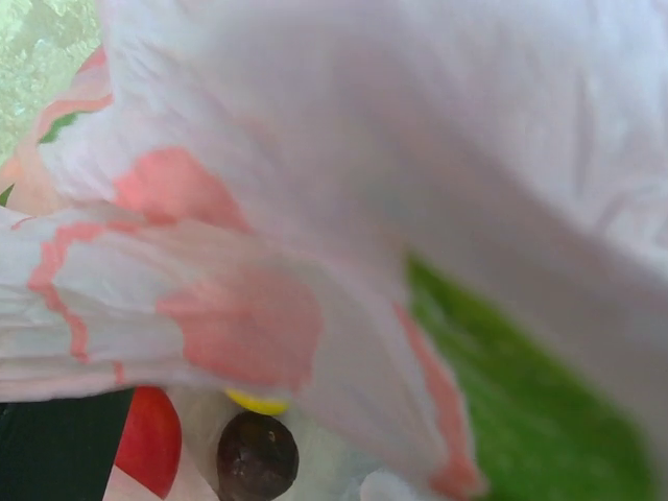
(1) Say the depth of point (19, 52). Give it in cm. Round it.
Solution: ~24 cm
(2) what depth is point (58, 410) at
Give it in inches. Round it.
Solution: ~3 in
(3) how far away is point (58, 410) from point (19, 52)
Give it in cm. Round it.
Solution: ~25 cm
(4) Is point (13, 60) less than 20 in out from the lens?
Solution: yep
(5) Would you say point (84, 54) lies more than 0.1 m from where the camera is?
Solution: yep
